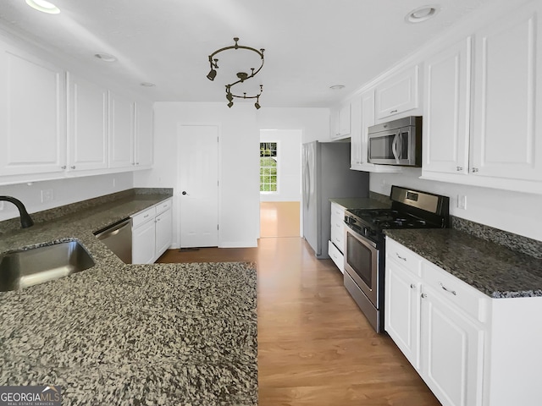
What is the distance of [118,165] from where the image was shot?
4000 millimetres

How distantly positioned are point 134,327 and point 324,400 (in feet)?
4.90

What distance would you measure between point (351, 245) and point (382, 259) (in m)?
0.73

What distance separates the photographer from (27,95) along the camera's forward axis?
2.32 meters

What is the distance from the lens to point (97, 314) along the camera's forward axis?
110cm

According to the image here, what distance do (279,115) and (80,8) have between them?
392cm

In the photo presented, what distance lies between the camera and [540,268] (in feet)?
5.62

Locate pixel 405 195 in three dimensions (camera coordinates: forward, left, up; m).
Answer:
(3.42, -1.38, 0.07)

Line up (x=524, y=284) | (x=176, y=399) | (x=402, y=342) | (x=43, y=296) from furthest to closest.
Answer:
(x=402, y=342)
(x=524, y=284)
(x=43, y=296)
(x=176, y=399)

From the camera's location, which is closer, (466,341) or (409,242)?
(466,341)

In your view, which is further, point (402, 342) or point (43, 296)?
point (402, 342)

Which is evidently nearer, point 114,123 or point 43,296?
point 43,296

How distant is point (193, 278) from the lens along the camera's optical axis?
146 cm

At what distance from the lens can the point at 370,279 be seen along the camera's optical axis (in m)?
2.87

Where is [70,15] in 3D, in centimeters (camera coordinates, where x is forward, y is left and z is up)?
(209, 126, 118)

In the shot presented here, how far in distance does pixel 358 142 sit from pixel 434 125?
1718 mm

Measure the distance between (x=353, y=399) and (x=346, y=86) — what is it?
331cm

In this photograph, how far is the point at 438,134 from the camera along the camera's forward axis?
7.74ft

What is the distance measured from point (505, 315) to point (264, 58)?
2.58 metres

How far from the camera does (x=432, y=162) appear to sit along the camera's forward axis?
96.3 inches

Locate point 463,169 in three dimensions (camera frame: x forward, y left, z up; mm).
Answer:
(2082, -1210, 210)

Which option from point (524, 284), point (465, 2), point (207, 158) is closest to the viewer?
point (524, 284)

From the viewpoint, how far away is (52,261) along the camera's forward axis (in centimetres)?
222
